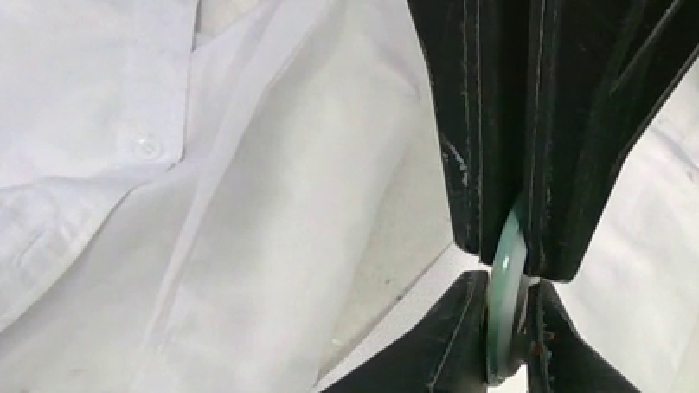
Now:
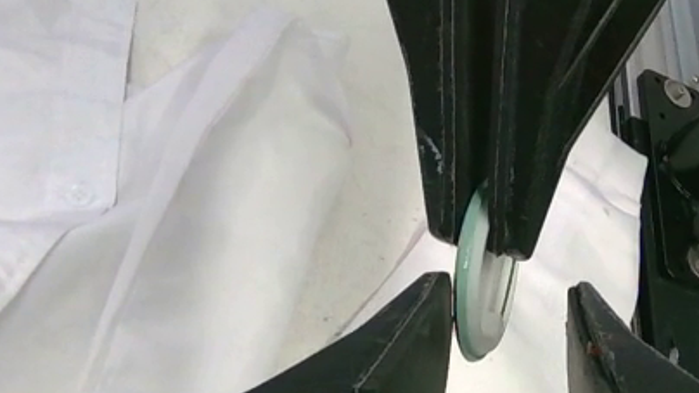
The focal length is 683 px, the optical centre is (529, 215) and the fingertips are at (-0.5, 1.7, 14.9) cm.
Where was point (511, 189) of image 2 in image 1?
[547, 212]
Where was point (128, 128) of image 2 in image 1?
[196, 80]
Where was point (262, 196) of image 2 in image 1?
[325, 154]
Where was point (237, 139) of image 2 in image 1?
[301, 95]
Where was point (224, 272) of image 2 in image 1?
[285, 233]
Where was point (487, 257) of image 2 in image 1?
[523, 279]
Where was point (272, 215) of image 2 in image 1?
[336, 174]
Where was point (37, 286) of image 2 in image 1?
[101, 245]
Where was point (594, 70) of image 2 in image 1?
[663, 58]
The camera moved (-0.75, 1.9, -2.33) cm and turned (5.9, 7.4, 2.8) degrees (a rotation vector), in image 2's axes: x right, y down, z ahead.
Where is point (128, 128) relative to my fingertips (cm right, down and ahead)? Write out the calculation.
Same point in image 1: (196, 80)
Lens distortion: small
Without the rotation = (196, 80) rotated by (-5.9, -7.4, -2.8) degrees = (80, 164)
Disparity in x = 80 − 128 = -48 px
Pixels from centre = 80 − 529 = -449 px
Depth = (focal length × move right − pixels from centre × move ahead) / disparity = (683 × (-0.75) − (-449) × (-2.33)) / (-48) = (-512.25 − 1046.17) / (-48) = -1558.42 / (-48) = 32.5 cm
Right of the camera ≈ -19.3 cm
Down from the camera ≈ -4.2 cm
Offset = (right, down, depth) − fingertips = (-19.3, -4.2, 32.5) − (-0.5, 1.7, 14.9) = (-18.8, -5.9, 17.6) cm
Between the fingers? no
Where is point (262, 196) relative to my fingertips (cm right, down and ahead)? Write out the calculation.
Same point in image 1: (325, 154)
Lens distortion: small
Without the rotation = (325, 154) rotated by (-5.9, -7.4, -2.8) degrees = (224, 236)
Disparity in y = 236 − 196 = 40 px
Pixels from centre = 236 − 215 = 21 px
Depth = (focal length × move down − pixels from centre × move ahead) / disparity = (683 × 1.9 − 21 × (-2.33)) / 40 = (1297.7 − (-48.93)) / 40 = 1346.63 / 40 = 33.7 cm
Right of the camera = (x − centre x) × depth / focal length = (262 − 529) × 33.7 / 683 = -13.2 cm
Down from the camera = (y − centre y) × depth / focal length = (196 − 215) × 33.7 / 683 = -0.9 cm
Offset = (right, down, depth) − fingertips = (-13.2, -0.9, 33.7) − (-0.5, 1.7, 14.9) = (-12.7, -2.6, 18.8) cm
Between the fingers? no
